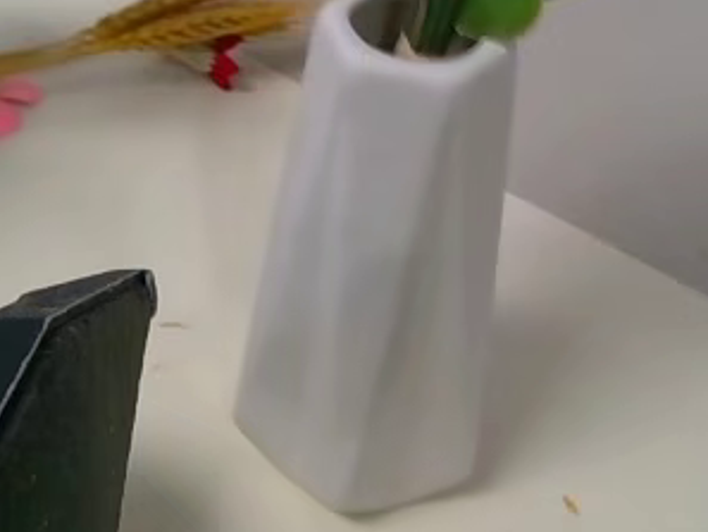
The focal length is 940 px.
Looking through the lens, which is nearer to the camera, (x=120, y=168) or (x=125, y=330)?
(x=125, y=330)

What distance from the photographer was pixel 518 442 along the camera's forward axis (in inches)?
12.08

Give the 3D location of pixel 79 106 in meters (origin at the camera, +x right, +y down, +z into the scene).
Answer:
(-0.120, -0.070, 0.407)

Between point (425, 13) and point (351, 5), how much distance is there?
1.8 cm

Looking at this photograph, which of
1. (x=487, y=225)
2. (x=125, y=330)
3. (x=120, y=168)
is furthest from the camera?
(x=120, y=168)

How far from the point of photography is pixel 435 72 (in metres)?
0.191

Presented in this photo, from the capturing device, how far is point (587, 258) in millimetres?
367

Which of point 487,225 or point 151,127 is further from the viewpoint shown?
point 151,127

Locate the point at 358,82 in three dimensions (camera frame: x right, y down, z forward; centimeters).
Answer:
(0.1, -3.9, 19.6)

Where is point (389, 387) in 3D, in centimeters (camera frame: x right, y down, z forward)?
(0.9, 3.1, 24.5)

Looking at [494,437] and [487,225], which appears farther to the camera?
[494,437]

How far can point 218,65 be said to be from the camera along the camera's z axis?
0.412m

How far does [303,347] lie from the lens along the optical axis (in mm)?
247

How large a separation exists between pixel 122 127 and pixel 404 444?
0.685 feet

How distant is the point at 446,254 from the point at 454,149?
0.029 m

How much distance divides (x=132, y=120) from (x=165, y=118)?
14 millimetres

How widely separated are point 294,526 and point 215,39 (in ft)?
0.708

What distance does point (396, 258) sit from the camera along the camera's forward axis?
8.62 inches

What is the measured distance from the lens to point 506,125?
0.697ft

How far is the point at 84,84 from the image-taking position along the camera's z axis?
1.367 feet

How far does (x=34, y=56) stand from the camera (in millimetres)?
392

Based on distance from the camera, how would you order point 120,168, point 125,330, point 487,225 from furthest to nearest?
1. point 120,168
2. point 487,225
3. point 125,330

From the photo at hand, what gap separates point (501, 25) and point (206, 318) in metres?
0.175
